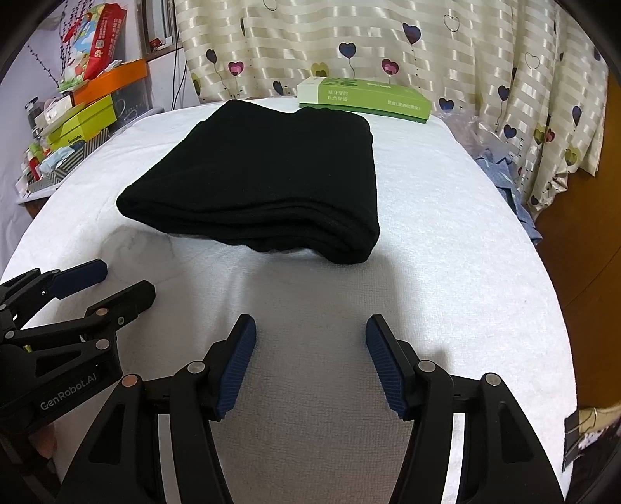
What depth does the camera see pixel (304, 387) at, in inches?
4.0 in, roughly.

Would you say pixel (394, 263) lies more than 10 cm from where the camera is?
yes

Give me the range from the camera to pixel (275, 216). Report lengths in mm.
That's 120 mm.

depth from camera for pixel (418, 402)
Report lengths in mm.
Around 61 mm.

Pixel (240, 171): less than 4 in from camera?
no

